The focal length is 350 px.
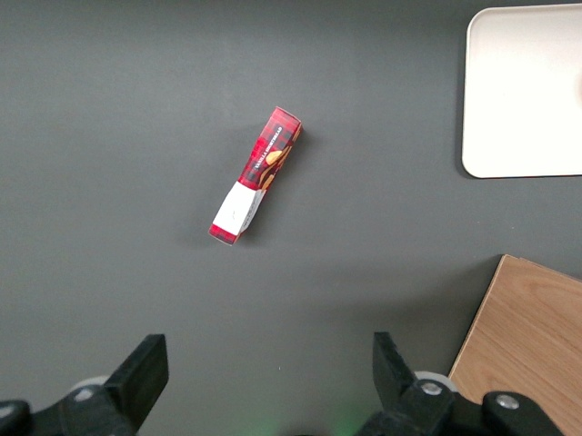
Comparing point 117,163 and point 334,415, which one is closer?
point 117,163

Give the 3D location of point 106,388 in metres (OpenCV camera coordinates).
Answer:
(-0.059, 0.052, 0.110)

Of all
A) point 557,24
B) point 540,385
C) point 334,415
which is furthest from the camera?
point 334,415

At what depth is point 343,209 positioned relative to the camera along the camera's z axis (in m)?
0.615

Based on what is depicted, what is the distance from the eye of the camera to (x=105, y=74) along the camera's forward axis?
0.587 metres

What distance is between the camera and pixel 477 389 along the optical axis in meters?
0.577

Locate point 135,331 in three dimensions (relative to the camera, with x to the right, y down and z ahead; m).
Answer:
(-0.297, 0.205, 0.658)

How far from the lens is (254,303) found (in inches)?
25.37

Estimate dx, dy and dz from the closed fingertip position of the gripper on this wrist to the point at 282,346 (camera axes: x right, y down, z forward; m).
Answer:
(-0.009, 0.178, 0.493)

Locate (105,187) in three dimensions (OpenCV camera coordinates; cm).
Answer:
(-33.1, -6.2, 61.6)

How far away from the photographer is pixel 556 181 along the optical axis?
0.600 metres

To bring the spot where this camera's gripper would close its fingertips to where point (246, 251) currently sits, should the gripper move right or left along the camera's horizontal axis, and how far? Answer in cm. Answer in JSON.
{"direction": "left", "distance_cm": 7.1}

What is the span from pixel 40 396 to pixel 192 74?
676 mm

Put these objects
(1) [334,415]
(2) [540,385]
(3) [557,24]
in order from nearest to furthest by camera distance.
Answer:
(2) [540,385] < (3) [557,24] < (1) [334,415]

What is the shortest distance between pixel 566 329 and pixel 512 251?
194 mm

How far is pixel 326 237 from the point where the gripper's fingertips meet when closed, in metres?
0.465

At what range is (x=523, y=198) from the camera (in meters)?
0.605

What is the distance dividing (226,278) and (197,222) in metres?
0.114

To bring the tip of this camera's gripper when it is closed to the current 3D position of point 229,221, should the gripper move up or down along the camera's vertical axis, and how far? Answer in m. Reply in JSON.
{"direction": "up", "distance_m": 0.055}

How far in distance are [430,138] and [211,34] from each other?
40.2 cm

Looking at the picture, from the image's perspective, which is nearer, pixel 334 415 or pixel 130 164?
pixel 130 164

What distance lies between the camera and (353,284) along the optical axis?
0.635 metres

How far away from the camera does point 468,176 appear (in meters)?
0.601

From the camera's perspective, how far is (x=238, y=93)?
588 mm

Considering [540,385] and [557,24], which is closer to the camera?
[540,385]

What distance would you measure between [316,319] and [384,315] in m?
0.125

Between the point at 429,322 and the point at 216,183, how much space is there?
0.457 meters
